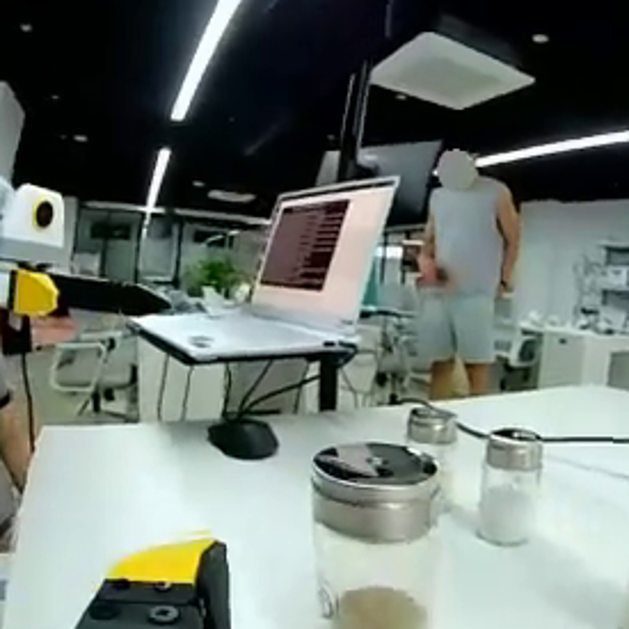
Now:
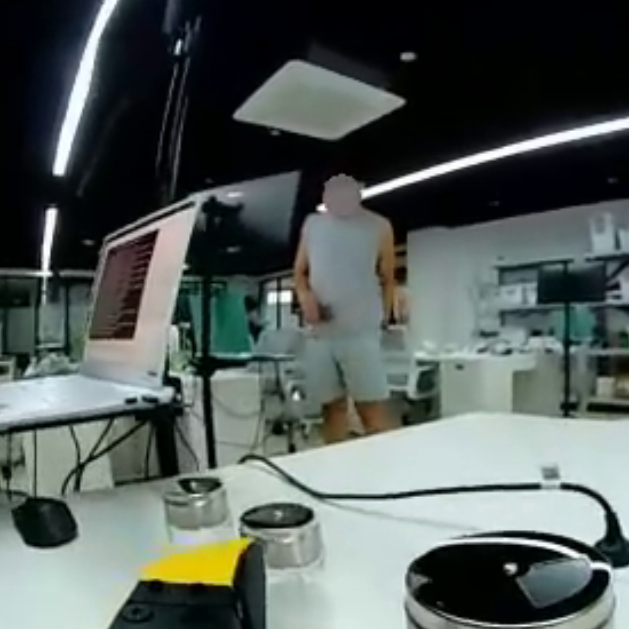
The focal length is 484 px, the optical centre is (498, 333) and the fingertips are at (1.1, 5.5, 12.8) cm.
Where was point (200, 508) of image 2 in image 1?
[437, 431]
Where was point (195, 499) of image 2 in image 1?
[435, 423]
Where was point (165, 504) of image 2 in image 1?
[409, 424]
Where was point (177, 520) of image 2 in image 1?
[417, 437]
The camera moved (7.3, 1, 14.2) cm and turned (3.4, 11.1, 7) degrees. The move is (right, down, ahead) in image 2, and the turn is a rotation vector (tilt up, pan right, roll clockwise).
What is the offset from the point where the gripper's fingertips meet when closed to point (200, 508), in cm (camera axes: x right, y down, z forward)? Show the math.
Match in image 1: (437, 431)
Lens distortion: too large to triangulate
Depth by eye ~ 24.3 cm
Right of the camera ~ -18.4 cm
Down from the camera ~ 10.9 cm
From the fingertips = (right, down, depth) - fingertips = (-18.4, 10.9, 24.3) - (1.1, 5.5, 12.8) = (-19.5, 5.4, 11.5) cm
Between the fingers? no
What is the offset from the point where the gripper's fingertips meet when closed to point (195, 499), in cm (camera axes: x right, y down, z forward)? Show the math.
Match in image 1: (435, 423)
Lens distortion: too large to triangulate
Depth by eye ~ 24.4 cm
Right of the camera ~ -18.8 cm
Down from the camera ~ 10.4 cm
From the fingertips = (right, down, depth) - fingertips = (-18.8, 10.4, 24.4) - (1.1, 5.5, 12.8) = (-19.9, 4.9, 11.6) cm
Between the fingers? no
